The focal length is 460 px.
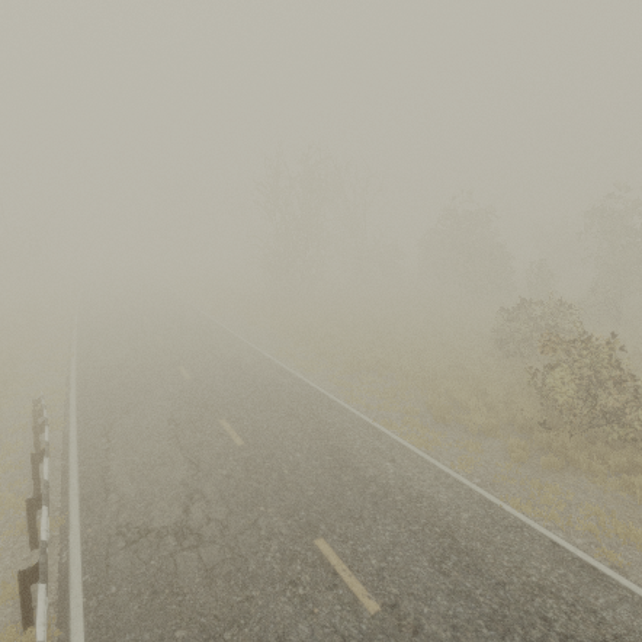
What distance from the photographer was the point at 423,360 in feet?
58.7

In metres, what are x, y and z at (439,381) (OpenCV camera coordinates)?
(4.03, 1.97, 15.86)

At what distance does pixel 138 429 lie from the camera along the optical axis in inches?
524

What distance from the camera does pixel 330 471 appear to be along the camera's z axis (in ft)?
35.1

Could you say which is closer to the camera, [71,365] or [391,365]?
[391,365]

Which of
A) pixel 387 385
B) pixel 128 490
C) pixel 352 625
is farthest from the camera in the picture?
pixel 387 385

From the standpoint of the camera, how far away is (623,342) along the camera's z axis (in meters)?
20.2

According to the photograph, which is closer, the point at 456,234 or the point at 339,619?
the point at 339,619

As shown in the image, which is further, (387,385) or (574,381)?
(387,385)

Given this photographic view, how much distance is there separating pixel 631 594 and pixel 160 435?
10521mm

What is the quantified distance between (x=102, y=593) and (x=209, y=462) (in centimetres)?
373

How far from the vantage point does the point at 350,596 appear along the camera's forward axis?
286 inches

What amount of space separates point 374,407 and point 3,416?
11.5m

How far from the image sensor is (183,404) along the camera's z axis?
14824 mm

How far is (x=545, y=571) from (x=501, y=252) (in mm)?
27211

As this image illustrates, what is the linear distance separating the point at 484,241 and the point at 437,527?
99.2 ft

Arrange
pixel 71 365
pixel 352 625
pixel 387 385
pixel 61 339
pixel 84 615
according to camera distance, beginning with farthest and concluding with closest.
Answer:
pixel 61 339
pixel 71 365
pixel 387 385
pixel 84 615
pixel 352 625

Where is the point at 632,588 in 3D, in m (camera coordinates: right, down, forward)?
(4.69, 3.98, 7.29)

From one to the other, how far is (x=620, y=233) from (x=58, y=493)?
29070 mm

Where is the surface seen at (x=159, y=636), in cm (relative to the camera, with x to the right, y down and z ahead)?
(-216, 421, 688)

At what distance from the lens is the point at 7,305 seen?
3426 cm
